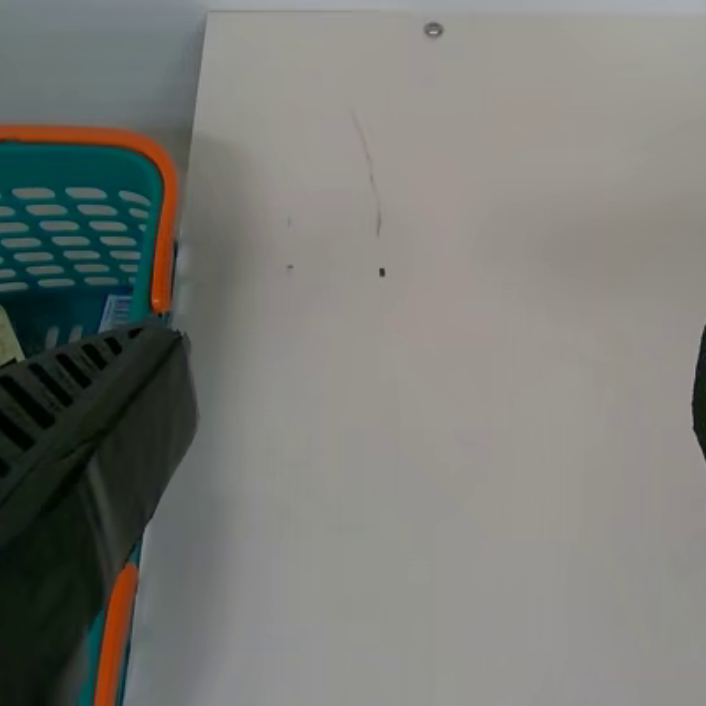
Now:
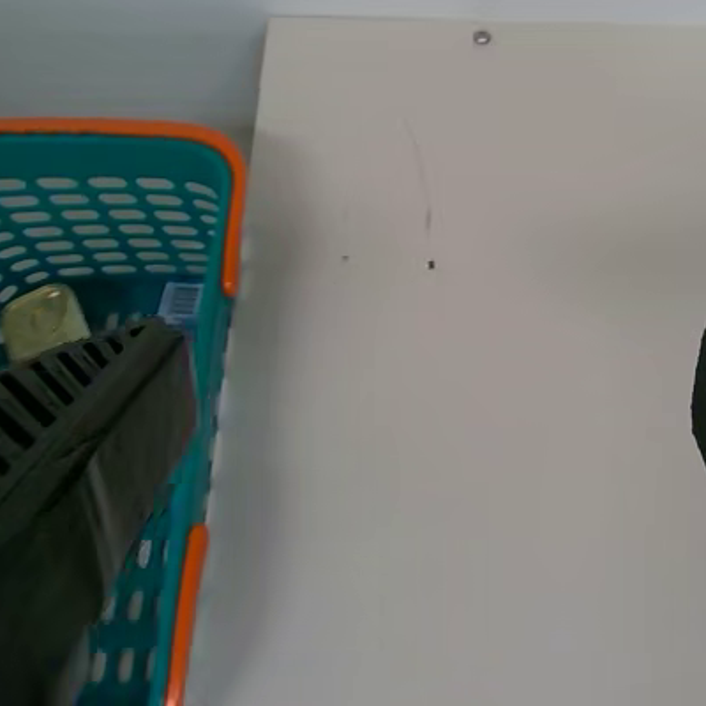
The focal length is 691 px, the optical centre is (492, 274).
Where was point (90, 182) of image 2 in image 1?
[15, 193]
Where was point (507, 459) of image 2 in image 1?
[464, 477]
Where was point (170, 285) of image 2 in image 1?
[111, 297]
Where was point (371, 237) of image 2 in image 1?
[318, 244]
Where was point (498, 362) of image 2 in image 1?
[453, 373]
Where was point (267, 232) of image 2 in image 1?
[206, 241]
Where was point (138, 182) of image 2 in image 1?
[67, 192]
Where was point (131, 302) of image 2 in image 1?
[71, 317]
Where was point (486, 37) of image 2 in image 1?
[438, 29]
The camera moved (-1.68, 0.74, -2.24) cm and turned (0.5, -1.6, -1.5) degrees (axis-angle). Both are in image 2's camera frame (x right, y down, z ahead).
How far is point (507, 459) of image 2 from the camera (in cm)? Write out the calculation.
Match in image 1: (464, 477)
Lens distortion: small
Corrected for the turn = (464, 477) rotated by (-0.5, 1.6, 1.5) degrees = (478, 483)
Shift in x = 478 − 507 = -29 px
Pixels from centre = 478 − 492 = -14 px
Depth = (focal length × move right − pixels from centre × move ahead) / shift = (691 × (-1.68) − (-14) × (-2.24)) / (-29) = (-1160.88 − 31.36) / (-29) = -1192.24 / (-29) = 41.1 cm
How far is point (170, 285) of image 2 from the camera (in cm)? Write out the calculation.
Match in image 1: (111, 297)
Lens distortion: small
Corrected for the turn = (111, 297) rotated by (-0.5, 1.6, 1.5) degrees = (135, 293)
Shift in x = 135 − 170 = -35 px
Pixels from centre = 135 − 492 = -357 px
Depth = (focal length × move right − pixels from centre × move ahead) / shift = (691 × (-1.68) − (-357) × (-2.24)) / (-35) = (-1160.88 − 799.68) / (-35) = -1960.56 / (-35) = 56.0 cm
